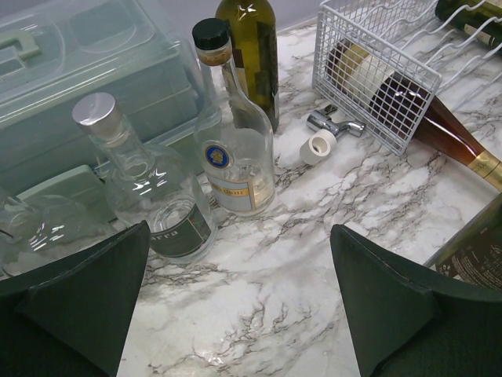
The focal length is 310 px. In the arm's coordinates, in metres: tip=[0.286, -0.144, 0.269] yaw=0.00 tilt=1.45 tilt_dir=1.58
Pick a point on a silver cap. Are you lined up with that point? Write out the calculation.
Silver cap: at (96, 113)
Where the gripper would land if it went straight down: (269, 324)
Gap right in the image ~ -0.109 m
Gap up in the image ~ 0.105 m
Image right, in the arm's axes = (cos(yaw), sin(yaw)) = (cos(0.00), sin(0.00)) = (1.000, 0.000)
Image up, in the arm's axes = (-sin(yaw), cos(yaw)) = (0.000, 1.000)
Move = gap right * image right + gap up * image up = -0.109 * (1.000, 0.000) + 0.105 * (0.000, 1.000) = (-0.109, 0.105) m
Goal = tip + move = (0.286, -0.144) + (-0.109, 0.105) = (0.177, -0.039) m
Length of the move = sqrt((-0.109)**2 + 0.105**2) = 0.151 m
Lined up (within 0.02 m)? 0.151 >= 0.02, so no
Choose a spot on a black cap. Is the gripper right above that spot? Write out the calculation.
Black cap: at (209, 33)
Where the gripper would land if it went straight down: (269, 324)
Gap right in the image ~ -0.026 m
Gap up in the image ~ 0.164 m
Image right, in the arm's axes = (cos(yaw), sin(yaw)) = (cos(0.00), sin(0.00)) = (1.000, 0.000)
Image up, in the arm's axes = (-sin(yaw), cos(yaw)) = (0.000, 1.000)
Move = gap right * image right + gap up * image up = -0.026 * (1.000, 0.000) + 0.164 * (0.000, 1.000) = (-0.026, 0.164) m
Goal = tip + move = (0.286, -0.144) + (-0.026, 0.164) = (0.260, 0.020) m
Length of the move = sqrt((-0.026)**2 + 0.164**2) = 0.166 m
Lined up (within 0.02 m)? 0.166 >= 0.02, so no
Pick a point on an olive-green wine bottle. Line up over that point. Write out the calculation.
Olive-green wine bottle: at (249, 19)
Where the gripper would land if it went straight down: (269, 324)
Gap right in the image ~ -0.001 m
Gap up in the image ~ 0.284 m
Image right, in the arm's axes = (cos(yaw), sin(yaw)) = (cos(0.00), sin(0.00)) = (1.000, 0.000)
Image up, in the arm's axes = (-sin(yaw), cos(yaw)) = (0.000, 1.000)
Move = gap right * image right + gap up * image up = -0.001 * (1.000, 0.000) + 0.284 * (0.000, 1.000) = (-0.001, 0.284) m
Goal = tip + move = (0.286, -0.144) + (-0.001, 0.284) = (0.285, 0.140) m
Length of the move = sqrt((-0.001)**2 + 0.284**2) = 0.284 m
Lined up already (within 0.02 m)? 0.284 >= 0.02, so no
